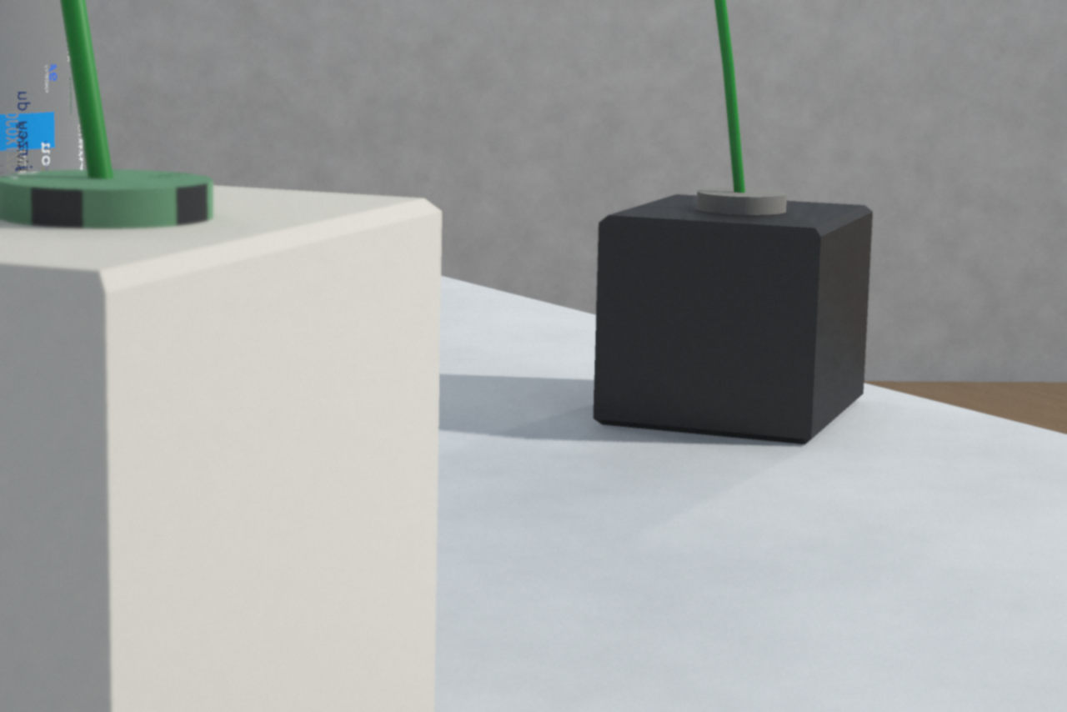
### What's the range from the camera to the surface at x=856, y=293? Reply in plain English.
Somewhere near 60.1 cm.

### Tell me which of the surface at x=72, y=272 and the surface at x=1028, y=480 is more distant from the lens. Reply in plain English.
The surface at x=1028, y=480 is the more distant one.

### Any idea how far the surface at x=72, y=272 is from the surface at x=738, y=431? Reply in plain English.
They're about 35.7 cm apart.

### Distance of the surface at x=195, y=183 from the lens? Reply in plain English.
Roughly 27.2 cm.

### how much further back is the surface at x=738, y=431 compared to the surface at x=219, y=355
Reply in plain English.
About 31.7 cm further away.

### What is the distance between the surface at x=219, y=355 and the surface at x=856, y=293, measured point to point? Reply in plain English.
About 37.7 cm apart.

